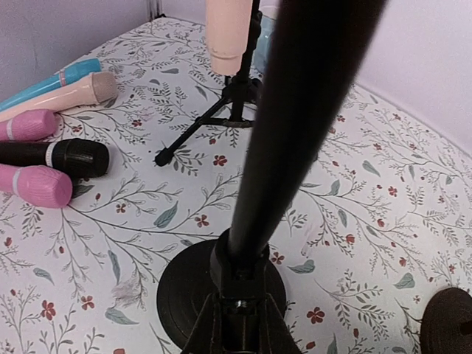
- For an observer way out past the microphone seen at (82, 158) and the blue cup seen at (269, 11), facing the camera, which would be the foreground object, the microphone seen at (82, 158) or the blue cup seen at (269, 11)?
- the blue cup
- Would the claim 'the blue cup seen at (269, 11) sits to the left of the microphone seen at (82, 158) from the camera's view' be accurate?
- no
- Which of the gripper's sides, left or right, faces away from the blue cup seen at (269, 11) from the wrist camera's view?
- left
